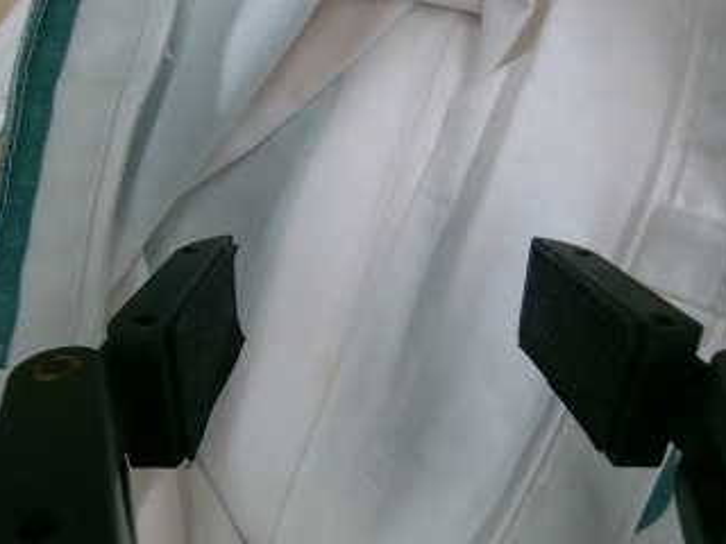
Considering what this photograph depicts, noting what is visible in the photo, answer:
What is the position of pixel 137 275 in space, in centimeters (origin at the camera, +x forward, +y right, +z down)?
(17.4, -8.1, 0.1)

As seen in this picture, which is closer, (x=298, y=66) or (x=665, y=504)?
(x=665, y=504)

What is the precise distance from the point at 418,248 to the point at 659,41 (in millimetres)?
98

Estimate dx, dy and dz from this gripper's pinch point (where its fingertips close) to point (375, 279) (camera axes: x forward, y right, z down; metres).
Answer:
(0.075, -0.002, -0.004)

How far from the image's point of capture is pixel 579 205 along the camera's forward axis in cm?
15.8

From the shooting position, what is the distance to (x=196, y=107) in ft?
0.52

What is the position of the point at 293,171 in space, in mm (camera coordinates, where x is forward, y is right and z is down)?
(195, -28, -40)

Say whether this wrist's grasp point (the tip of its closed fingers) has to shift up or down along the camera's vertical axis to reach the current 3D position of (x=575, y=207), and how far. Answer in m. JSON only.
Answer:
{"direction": "up", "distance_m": 0.028}

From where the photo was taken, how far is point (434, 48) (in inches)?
7.52

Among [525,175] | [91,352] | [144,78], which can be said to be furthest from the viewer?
[525,175]

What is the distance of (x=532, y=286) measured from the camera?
0.348 feet

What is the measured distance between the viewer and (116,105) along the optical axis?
5.14 inches

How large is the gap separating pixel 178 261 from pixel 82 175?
5.4 cm

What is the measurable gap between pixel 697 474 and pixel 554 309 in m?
0.04

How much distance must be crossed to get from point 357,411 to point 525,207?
0.10 metres

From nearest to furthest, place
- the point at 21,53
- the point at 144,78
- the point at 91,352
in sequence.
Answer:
the point at 91,352 < the point at 21,53 < the point at 144,78

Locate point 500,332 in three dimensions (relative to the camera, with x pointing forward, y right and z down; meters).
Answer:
(0.161, 0.044, 0.019)

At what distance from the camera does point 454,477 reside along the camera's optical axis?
0.17 m

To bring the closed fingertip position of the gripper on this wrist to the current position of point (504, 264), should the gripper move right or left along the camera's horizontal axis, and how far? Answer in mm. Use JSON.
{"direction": "right", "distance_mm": 39}

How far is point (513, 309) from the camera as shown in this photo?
160 millimetres

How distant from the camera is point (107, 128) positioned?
13.0 cm

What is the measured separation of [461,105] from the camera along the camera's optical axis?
0.588ft

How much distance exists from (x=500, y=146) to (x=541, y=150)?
13 millimetres

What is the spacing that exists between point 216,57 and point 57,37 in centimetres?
5.1

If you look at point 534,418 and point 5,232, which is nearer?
point 5,232

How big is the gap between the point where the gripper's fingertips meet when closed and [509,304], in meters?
0.06

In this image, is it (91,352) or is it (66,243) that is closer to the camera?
(91,352)
